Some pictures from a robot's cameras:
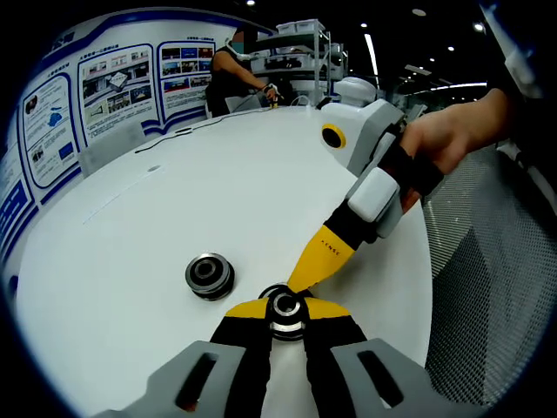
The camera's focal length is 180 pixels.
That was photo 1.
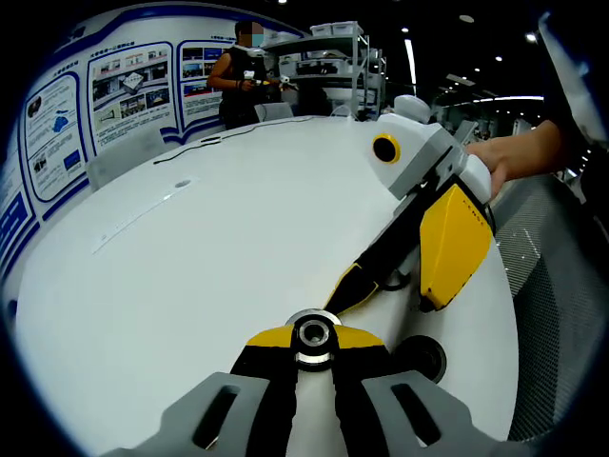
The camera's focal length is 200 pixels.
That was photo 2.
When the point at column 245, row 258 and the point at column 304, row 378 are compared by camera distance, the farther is the point at column 245, row 258.
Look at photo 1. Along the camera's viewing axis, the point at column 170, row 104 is 164.4 centimetres out.
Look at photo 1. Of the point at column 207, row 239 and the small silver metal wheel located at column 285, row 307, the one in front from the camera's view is the small silver metal wheel located at column 285, row 307.
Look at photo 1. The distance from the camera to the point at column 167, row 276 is 15.5 centimetres.
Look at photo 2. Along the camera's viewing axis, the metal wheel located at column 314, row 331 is 12.3 centimetres out.
